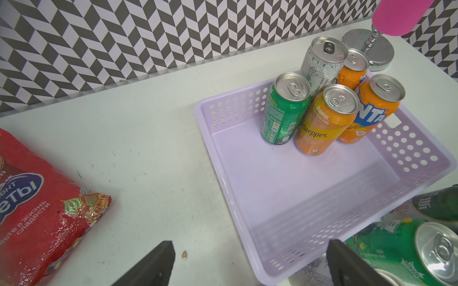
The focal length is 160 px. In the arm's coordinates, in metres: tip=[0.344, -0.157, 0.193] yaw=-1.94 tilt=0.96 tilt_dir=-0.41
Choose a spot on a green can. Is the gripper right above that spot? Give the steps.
Green can: pixel (288, 100)
Going straight down, the gripper lands at: (237, 244)
Offset right in the picture ≈ 0.072 m
Offset up in the picture ≈ 0.175 m
Picture right, in the arm's axes = (cos(yaw), sin(yaw)) = (cos(-1.94), sin(-1.94)) = (-0.361, -0.933)
Picture up, in the arm's axes = (-sin(yaw), cos(yaw)) = (0.933, -0.361)
Move = offset right × picture right + offset up × picture up = 0.072 × (-0.361, -0.933) + 0.175 × (0.933, -0.361) = (0.137, -0.130) m
Target = tip + move = (0.344, -0.157) + (0.137, -0.130) = (0.481, -0.287) m
Length of the move = √(0.137² + (-0.130)²) = 0.189 m
Lined up (within 0.02 m)? 0.189 ≥ 0.02, so no
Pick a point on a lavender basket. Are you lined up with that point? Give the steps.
Lavender basket: pixel (299, 200)
Going straight down, the gripper lands at: (237, 244)
Offset right in the picture ≈ 0.111 m
Offset up in the picture ≈ 0.066 m
Picture right, in the arm's axes = (cos(yaw), sin(yaw)) = (cos(-1.94), sin(-1.94)) = (-0.361, -0.933)
Picture up, in the arm's axes = (-sin(yaw), cos(yaw)) = (0.933, -0.361)
Move = offset right × picture right + offset up × picture up = 0.111 × (-0.361, -0.933) + 0.066 × (0.933, -0.361) = (0.022, -0.127) m
Target = tip + move = (0.344, -0.157) + (0.022, -0.127) = (0.366, -0.284) m
Length of the move = √(0.022² + (-0.127)²) = 0.129 m
Lined up (within 0.02 m)? 0.129 ≥ 0.02, so no
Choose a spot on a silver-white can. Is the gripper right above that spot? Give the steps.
Silver-white can: pixel (326, 55)
Going straight down, the gripper lands at: (237, 244)
Offset right in the picture ≈ 0.122 m
Offset up in the picture ≈ 0.224 m
Picture right, in the arm's axes = (cos(yaw), sin(yaw)) = (cos(-1.94), sin(-1.94)) = (-0.361, -0.933)
Picture up, in the arm's axes = (-sin(yaw), cos(yaw)) = (0.933, -0.361)
Move = offset right × picture right + offset up × picture up = 0.122 × (-0.361, -0.933) + 0.224 × (0.933, -0.361) = (0.165, -0.195) m
Target = tip + move = (0.344, -0.157) + (0.165, -0.195) = (0.509, -0.352) m
Length of the move = √(0.165² + (-0.195)²) = 0.255 m
Lined up (within 0.02 m)? 0.255 ≥ 0.02, so no
